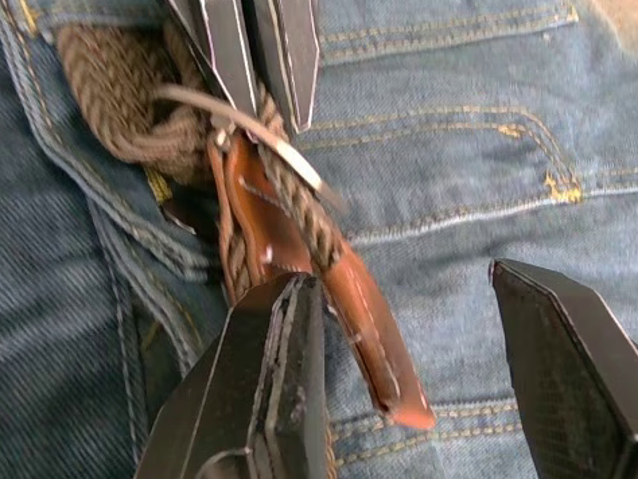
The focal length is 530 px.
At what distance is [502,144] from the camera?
0.204m

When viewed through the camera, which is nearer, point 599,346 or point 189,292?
point 599,346

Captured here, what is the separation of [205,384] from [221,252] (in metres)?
0.053

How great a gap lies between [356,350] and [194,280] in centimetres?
4.7

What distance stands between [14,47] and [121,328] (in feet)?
0.236

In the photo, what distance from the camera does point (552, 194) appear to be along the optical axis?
205 millimetres

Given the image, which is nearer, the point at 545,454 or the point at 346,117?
the point at 545,454

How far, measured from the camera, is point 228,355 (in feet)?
0.231

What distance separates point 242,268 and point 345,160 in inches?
2.74

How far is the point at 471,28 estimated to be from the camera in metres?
0.227

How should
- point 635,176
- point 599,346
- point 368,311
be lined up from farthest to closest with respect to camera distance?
point 635,176 > point 368,311 > point 599,346

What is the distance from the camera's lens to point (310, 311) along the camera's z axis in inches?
3.31

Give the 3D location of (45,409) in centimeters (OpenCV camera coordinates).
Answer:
(-6.0, 3.7, 11.9)

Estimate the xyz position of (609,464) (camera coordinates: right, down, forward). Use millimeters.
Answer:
(33, 26, 57)

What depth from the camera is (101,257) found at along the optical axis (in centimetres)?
13.2

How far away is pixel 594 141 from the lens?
22.7 centimetres

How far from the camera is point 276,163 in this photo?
114 millimetres

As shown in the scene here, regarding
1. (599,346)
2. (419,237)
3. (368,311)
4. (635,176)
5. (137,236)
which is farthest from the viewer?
(635,176)

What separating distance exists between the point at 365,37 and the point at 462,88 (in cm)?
4.2

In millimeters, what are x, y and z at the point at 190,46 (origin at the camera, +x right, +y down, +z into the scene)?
(-27, -41, 118)

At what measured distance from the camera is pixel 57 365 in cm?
12.3

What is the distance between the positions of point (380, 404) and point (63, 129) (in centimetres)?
9.8

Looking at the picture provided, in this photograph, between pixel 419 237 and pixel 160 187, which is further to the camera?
pixel 419 237
